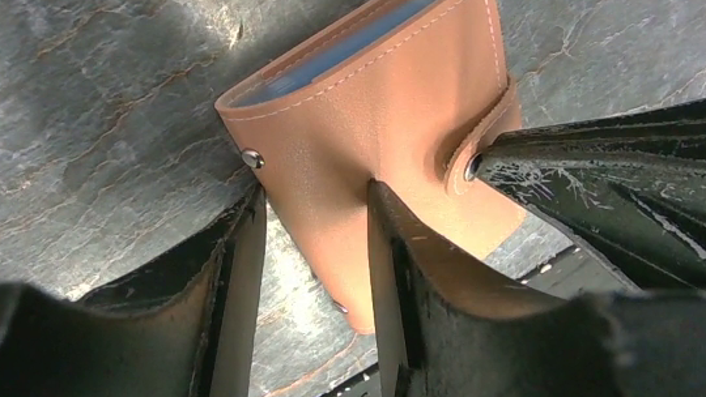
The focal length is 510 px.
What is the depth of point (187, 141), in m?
0.134
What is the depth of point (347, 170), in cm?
13.9
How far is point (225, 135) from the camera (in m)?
0.138
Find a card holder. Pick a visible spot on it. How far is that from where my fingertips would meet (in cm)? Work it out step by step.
Where the fingertips would meet: pixel (313, 198), depth ≈ 14.9 cm
Card holder: pixel (388, 99), depth ≈ 13.4 cm
Forward = object depth - fingertip depth = 13.4 - 14.9 = -1.5 cm
Right of the fingertips ≈ 2.0 cm
Down from the fingertips ≈ -2.8 cm
Total distance = √(forward² + right² + down²) = √((-1.5)² + 2.0² + (-2.8)²) = 3.8 cm
